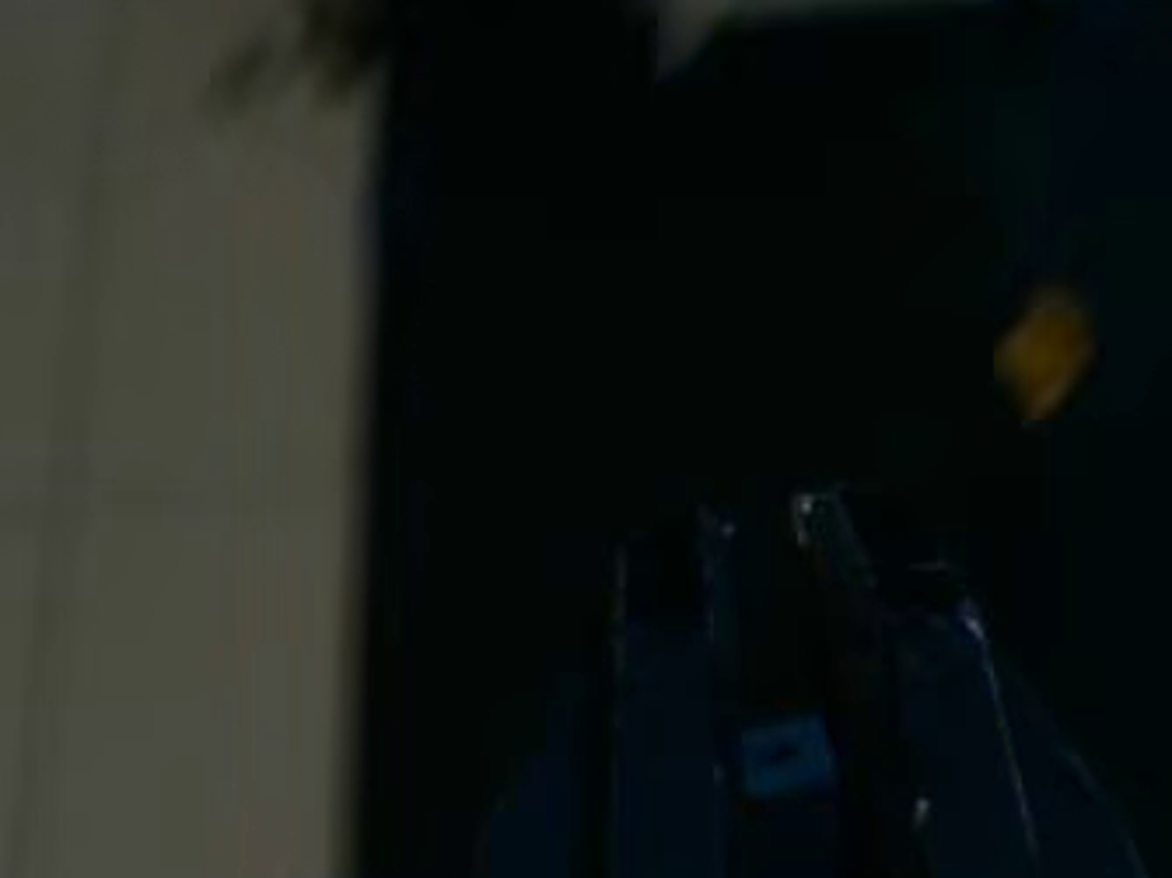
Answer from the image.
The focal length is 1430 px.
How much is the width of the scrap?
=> About 4.5 cm.
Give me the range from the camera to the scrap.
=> About 75.1 cm.
